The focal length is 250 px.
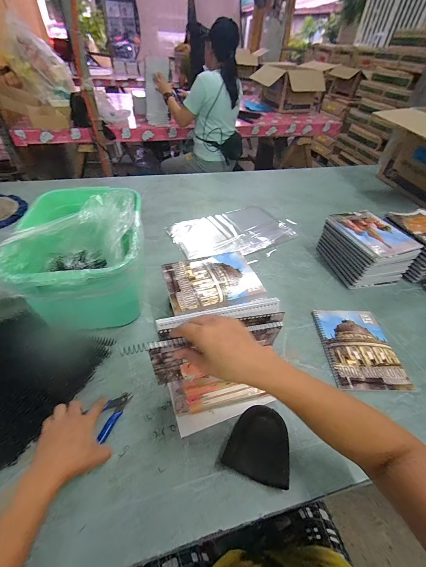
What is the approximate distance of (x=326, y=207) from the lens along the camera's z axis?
1.034 metres

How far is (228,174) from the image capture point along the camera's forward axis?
117.8 cm

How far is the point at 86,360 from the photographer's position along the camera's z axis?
1.648 feet

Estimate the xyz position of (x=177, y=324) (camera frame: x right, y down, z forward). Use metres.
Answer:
(-0.053, 0.061, 0.373)

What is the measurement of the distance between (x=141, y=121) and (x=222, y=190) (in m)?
1.377

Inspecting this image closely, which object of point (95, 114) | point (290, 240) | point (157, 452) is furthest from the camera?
point (95, 114)

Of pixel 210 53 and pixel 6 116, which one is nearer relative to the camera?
pixel 210 53

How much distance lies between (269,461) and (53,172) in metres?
2.464

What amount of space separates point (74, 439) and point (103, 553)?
14.8 centimetres

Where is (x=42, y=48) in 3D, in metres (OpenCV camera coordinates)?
(-1.331, -1.840, 1.948)

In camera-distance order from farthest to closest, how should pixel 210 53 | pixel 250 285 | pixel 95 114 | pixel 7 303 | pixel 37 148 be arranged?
pixel 37 148
pixel 95 114
pixel 210 53
pixel 7 303
pixel 250 285

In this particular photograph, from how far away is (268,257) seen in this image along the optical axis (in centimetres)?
78.1

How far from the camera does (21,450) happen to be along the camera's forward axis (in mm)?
396

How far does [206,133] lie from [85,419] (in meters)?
1.765

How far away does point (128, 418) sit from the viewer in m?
0.436

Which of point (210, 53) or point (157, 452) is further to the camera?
point (210, 53)

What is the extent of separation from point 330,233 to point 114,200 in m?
0.609

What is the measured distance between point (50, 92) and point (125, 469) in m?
2.695

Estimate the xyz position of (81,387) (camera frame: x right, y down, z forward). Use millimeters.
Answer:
(-245, 195, 465)

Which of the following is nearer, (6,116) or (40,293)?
(40,293)

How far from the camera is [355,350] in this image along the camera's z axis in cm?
55.2

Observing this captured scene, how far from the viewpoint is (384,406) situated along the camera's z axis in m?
0.478

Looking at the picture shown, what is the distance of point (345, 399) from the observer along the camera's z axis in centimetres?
31.1
